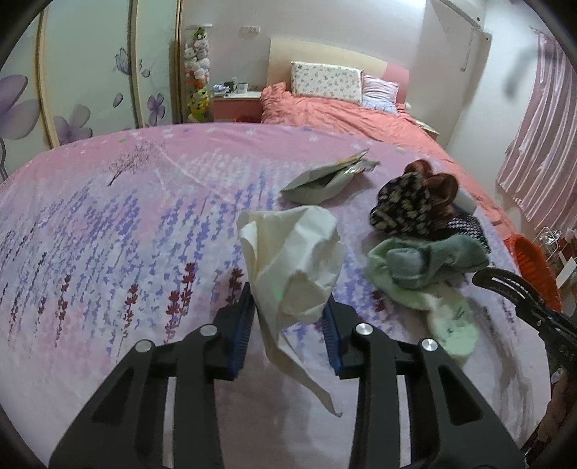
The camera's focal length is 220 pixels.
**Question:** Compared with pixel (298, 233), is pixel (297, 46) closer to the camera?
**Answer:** No

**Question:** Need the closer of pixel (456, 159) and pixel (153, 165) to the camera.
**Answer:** Pixel (153, 165)

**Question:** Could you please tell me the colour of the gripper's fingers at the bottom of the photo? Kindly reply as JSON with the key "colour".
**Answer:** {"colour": "black"}

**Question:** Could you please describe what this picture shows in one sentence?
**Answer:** A gripper is over a bed with a patterned sheet, with a crumpled pale item between its fingers and several other crumpled items lying nearby in a bedroom.

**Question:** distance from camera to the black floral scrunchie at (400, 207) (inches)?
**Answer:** ~7.3 in

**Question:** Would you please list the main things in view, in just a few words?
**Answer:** Bed, pillows, crumpled items, gripper, curtain, wardrobe

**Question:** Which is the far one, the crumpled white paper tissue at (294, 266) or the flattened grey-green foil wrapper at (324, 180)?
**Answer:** The flattened grey-green foil wrapper

